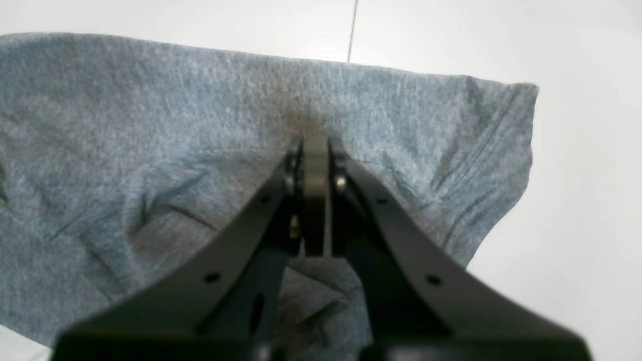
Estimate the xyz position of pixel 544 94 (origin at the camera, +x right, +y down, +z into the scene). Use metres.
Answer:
(0.149, -0.058, 0.183)

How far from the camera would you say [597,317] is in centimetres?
18.6

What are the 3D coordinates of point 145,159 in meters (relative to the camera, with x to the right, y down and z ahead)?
(-0.110, -0.013, 0.170)

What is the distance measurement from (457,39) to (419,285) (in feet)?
0.603

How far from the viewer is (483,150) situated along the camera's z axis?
0.182m

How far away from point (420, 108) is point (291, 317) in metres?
0.152

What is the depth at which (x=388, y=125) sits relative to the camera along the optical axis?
0.180 metres

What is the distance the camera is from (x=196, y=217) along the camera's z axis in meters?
0.175

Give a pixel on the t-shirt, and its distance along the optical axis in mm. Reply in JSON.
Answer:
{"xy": [150, 125], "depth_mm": 170}

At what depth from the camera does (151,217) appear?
0.571 feet

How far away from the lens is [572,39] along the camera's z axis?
182 millimetres

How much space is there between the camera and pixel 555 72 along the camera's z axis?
18.2 centimetres

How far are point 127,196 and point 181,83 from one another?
0.254 feet

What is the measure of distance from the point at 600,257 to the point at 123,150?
32.3 centimetres

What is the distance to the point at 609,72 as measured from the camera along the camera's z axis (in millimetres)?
183
